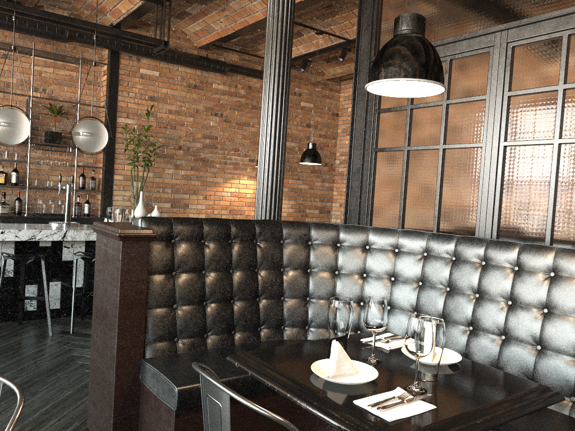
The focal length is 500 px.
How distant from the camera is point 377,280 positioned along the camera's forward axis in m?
3.03

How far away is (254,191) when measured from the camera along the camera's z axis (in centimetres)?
825

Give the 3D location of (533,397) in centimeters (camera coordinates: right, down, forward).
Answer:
(83, 61, 167)

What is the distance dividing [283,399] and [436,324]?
114 centimetres

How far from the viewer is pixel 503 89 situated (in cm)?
304

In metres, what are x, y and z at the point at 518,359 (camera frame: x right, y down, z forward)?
(1.10, 0.68, 2.36)

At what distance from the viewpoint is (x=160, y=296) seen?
2.60 metres

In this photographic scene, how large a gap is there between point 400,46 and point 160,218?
61.5 inches

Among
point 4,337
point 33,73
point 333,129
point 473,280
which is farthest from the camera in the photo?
point 333,129

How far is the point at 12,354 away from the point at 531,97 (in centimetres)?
407

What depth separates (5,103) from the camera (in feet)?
21.0

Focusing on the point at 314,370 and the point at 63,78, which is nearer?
the point at 314,370

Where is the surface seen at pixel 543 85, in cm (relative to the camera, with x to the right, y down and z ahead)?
(147, -75, 286)

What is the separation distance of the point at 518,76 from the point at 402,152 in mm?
957

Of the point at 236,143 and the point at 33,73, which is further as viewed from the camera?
the point at 236,143

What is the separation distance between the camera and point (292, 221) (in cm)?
314

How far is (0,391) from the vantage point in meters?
1.28

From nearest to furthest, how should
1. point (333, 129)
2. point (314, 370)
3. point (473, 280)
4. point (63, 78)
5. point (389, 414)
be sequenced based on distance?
point (389, 414) → point (314, 370) → point (473, 280) → point (63, 78) → point (333, 129)

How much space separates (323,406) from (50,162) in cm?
601

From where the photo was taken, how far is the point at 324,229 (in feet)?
10.3

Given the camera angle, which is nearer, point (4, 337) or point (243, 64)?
point (4, 337)

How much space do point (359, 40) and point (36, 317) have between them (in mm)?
3958

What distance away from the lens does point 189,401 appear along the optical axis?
219 centimetres
